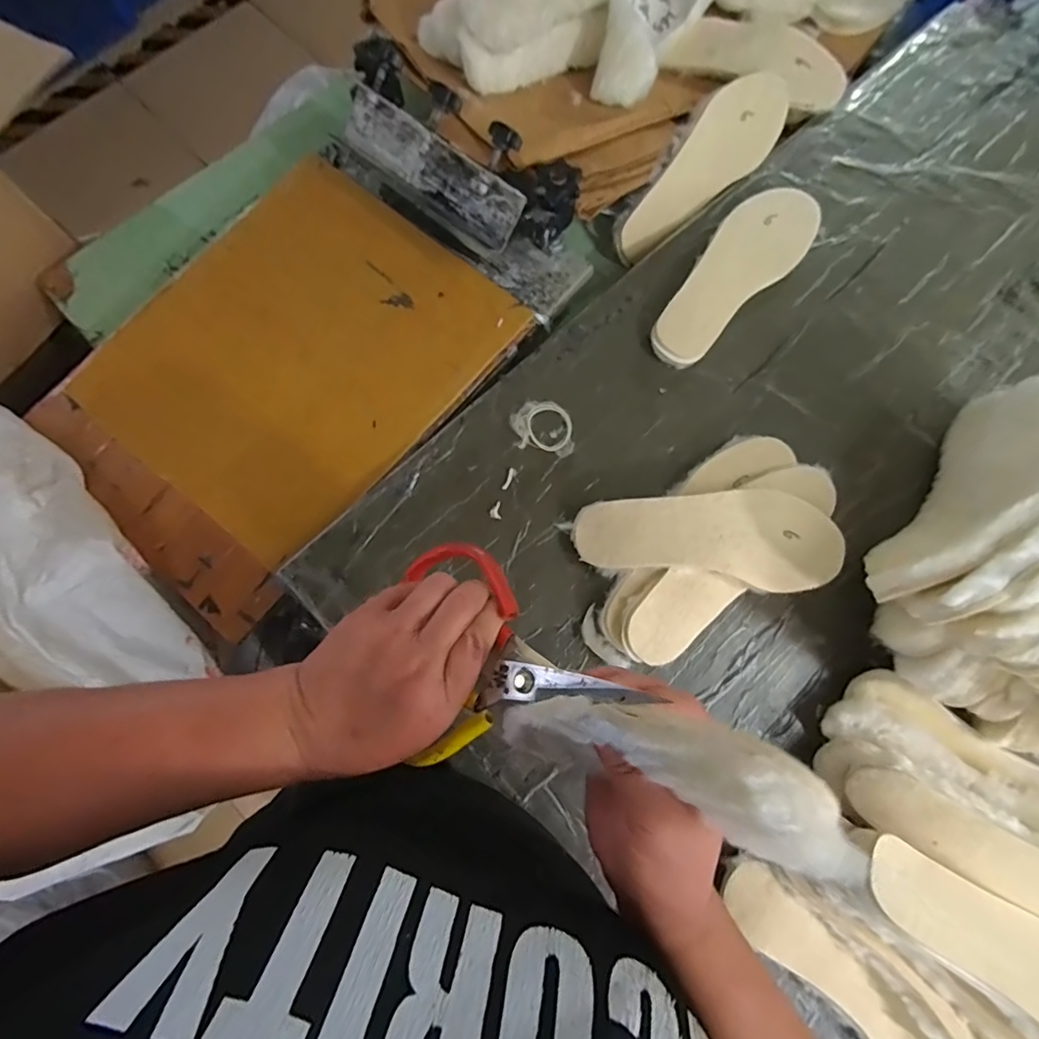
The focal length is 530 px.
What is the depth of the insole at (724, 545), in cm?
53.4
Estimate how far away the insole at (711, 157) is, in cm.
64.3
